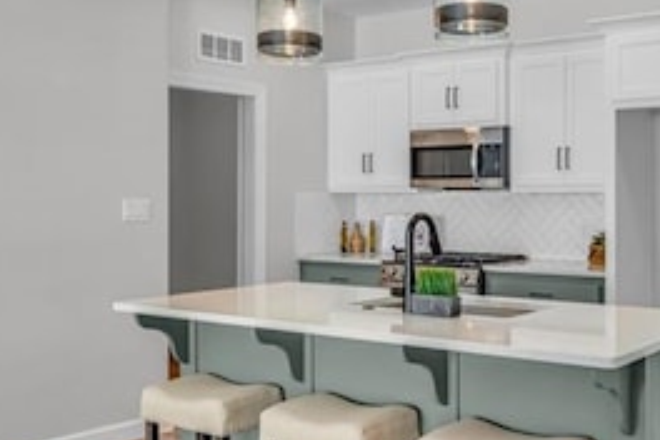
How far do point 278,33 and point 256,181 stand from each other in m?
2.92

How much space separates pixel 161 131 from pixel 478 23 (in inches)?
108

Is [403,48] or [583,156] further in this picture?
[403,48]

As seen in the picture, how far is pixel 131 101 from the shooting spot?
16.7 ft

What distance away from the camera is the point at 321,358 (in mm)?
3384

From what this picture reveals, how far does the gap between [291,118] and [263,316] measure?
3414 mm

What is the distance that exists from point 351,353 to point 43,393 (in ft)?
7.02

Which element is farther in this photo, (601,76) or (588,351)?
(601,76)

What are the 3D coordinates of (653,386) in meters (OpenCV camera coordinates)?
(0.94, 0.49, 2.52)

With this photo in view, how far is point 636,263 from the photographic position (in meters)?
4.97

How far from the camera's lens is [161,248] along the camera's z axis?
5239 mm

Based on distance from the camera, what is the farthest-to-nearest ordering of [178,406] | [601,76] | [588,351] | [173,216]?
[173,216] → [601,76] → [178,406] → [588,351]

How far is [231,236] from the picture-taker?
23.8 ft

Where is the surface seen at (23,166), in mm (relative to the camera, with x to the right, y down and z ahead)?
(-1473, -267, 4658)

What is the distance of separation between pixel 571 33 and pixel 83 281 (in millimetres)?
3280

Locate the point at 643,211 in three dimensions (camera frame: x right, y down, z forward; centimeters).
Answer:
(184, -5, 504)

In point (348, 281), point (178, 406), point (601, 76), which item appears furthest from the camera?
point (348, 281)

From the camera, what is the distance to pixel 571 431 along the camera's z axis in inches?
105

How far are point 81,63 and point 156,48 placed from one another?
18.7 inches

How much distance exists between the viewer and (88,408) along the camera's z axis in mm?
4944

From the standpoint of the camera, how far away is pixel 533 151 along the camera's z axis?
5.49m

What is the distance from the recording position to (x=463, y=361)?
293cm
